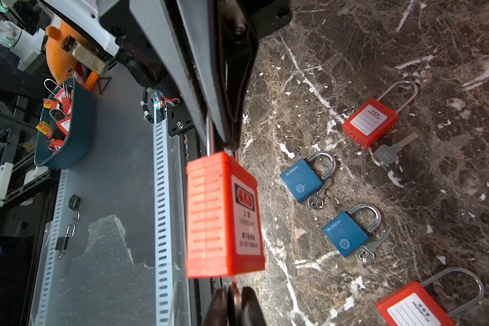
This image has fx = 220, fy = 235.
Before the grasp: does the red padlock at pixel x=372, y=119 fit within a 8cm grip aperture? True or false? True
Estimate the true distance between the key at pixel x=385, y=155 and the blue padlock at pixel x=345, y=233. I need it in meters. Around 0.102m
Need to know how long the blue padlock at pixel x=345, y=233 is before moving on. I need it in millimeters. Around 62mm
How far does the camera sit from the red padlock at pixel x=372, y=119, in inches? Around 10.3in
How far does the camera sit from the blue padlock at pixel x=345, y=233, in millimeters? Around 247mm
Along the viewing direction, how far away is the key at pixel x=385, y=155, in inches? Around 10.2in
